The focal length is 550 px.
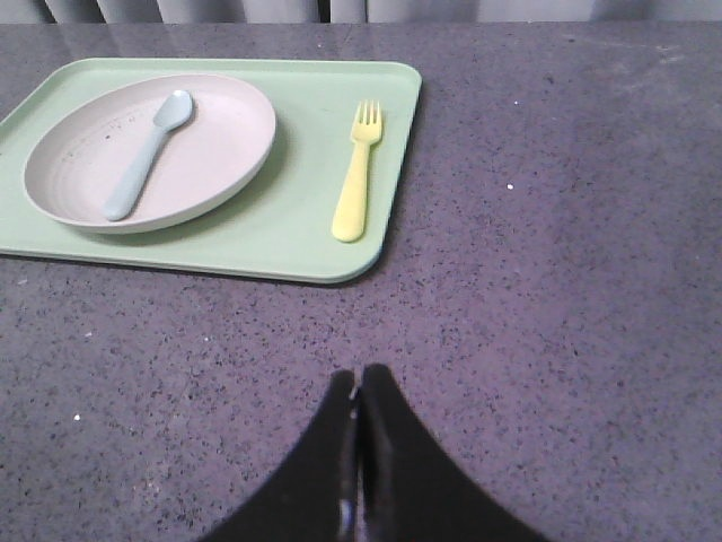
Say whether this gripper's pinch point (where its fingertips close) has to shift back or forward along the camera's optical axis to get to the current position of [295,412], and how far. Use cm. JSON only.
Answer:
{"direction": "forward", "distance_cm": 18.4}

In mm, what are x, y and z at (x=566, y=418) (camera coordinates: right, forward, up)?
(106, 283, -81)

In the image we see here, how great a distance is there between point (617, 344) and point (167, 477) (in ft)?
0.82

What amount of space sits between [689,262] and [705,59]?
9.93 inches

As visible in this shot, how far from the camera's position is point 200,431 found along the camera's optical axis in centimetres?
29.8

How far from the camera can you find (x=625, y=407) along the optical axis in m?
0.28

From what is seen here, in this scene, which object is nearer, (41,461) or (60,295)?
(41,461)

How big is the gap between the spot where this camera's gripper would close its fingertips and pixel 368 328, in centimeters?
21.7

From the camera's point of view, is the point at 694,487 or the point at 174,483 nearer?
the point at 694,487

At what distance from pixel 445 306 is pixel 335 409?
0.25 meters

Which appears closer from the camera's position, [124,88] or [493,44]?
[124,88]

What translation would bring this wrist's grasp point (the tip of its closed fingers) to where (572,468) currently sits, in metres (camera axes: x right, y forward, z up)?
(0.099, 0.150, -0.068)

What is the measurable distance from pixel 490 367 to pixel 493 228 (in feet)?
0.36

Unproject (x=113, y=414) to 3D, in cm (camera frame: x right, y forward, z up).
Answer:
(-13.6, 31.1, -8.7)

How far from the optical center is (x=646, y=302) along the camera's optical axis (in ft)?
1.07

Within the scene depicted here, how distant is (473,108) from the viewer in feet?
1.56

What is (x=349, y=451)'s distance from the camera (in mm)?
82

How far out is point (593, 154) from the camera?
41.9 cm

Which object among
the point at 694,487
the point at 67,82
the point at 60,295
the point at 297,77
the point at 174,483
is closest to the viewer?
the point at 694,487

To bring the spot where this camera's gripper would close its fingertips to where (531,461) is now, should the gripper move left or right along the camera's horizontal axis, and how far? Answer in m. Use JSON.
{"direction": "right", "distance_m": 0.081}

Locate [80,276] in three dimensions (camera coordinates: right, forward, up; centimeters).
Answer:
(-19.2, 38.7, -1.3)

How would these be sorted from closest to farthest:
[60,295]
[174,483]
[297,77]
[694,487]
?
[694,487]
[174,483]
[60,295]
[297,77]

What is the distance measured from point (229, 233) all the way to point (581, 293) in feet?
0.78

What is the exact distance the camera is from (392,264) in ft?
1.20

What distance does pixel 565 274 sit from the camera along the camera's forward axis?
34.5 centimetres

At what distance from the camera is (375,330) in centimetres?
33.1

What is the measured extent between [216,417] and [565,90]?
386 mm
